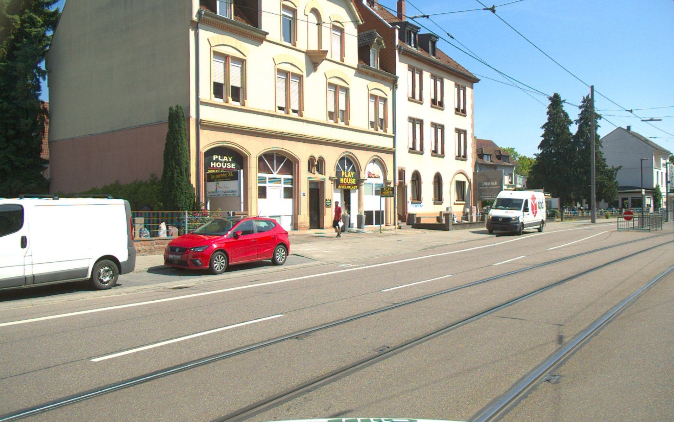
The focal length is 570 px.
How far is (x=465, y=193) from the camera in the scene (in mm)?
45214

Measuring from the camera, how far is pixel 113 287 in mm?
12372

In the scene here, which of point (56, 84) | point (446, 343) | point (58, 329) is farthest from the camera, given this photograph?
point (56, 84)

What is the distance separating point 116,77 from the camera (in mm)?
27304

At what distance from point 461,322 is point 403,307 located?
152 cm

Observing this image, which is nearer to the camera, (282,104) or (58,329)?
(58,329)

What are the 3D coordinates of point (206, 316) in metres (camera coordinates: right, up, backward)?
(-2.15, -1.65, -9.00)

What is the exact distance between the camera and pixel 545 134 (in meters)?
79.1

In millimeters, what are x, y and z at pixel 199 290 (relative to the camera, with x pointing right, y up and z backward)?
(-3220, -1779, -12765)

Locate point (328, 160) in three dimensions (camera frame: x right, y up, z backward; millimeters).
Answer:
(-768, 2440, -31224)

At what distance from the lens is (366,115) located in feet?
112

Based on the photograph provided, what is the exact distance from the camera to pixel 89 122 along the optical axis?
2878cm

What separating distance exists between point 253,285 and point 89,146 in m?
19.3

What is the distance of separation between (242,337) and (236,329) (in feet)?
2.08

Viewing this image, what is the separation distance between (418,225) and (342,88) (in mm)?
10470

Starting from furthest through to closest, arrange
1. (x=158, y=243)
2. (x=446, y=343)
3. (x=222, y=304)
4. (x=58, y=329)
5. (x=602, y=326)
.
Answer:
(x=158, y=243) → (x=222, y=304) → (x=58, y=329) → (x=602, y=326) → (x=446, y=343)

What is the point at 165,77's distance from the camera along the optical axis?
24.9m

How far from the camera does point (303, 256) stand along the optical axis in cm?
2049

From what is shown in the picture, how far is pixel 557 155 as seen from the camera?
7865 centimetres

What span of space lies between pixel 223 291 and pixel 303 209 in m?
17.2

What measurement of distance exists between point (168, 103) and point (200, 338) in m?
19.4

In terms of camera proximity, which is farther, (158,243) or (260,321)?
(158,243)

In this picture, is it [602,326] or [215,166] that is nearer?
[602,326]
